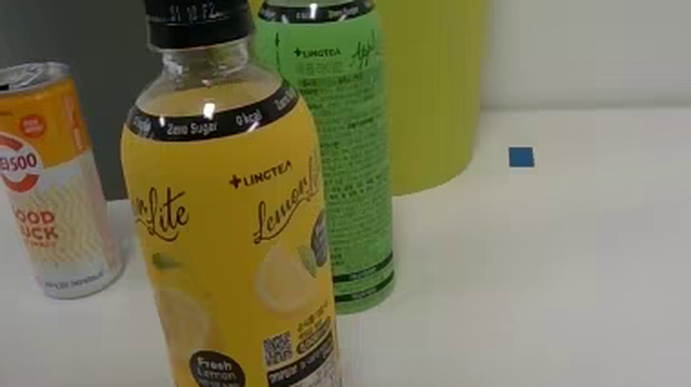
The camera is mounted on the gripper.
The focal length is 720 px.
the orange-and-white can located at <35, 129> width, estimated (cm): 5
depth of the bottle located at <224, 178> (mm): 206
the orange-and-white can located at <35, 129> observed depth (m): 0.38
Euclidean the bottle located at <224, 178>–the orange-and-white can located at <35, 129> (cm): 22
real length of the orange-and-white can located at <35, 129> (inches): 5
